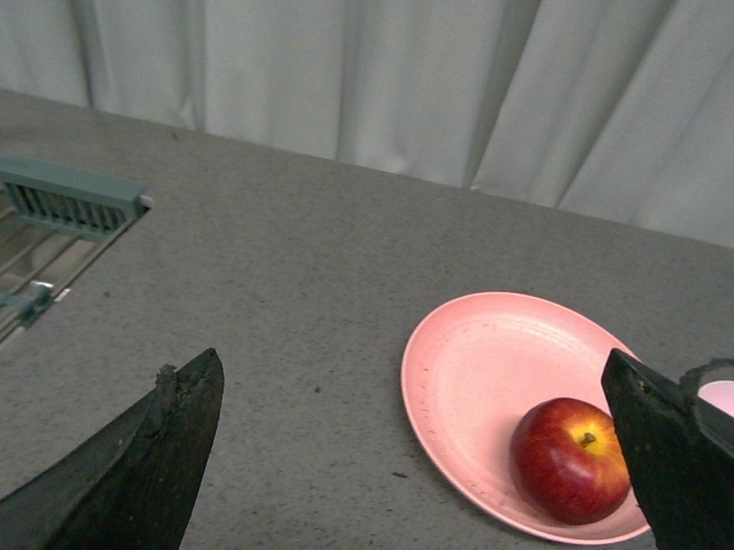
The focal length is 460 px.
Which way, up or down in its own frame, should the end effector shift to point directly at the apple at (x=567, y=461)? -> To aim directly at the apple at (x=567, y=461), the end effector must shift, in its own frame, down.
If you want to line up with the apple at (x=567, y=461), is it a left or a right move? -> The answer is right.
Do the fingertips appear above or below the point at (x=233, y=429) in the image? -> The fingertips appear above the point at (x=233, y=429) in the image.
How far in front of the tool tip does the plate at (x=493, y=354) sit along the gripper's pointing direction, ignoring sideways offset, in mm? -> That'd be 255 millimeters.
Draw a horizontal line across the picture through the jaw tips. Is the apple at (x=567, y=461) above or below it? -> In the picture, the apple at (x=567, y=461) is below the jaw tips.
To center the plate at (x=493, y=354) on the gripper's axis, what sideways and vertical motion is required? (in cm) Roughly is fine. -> It's 11 centimeters to the right and 20 centimeters down.
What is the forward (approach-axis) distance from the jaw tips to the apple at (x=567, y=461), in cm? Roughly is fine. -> 11 centimeters.
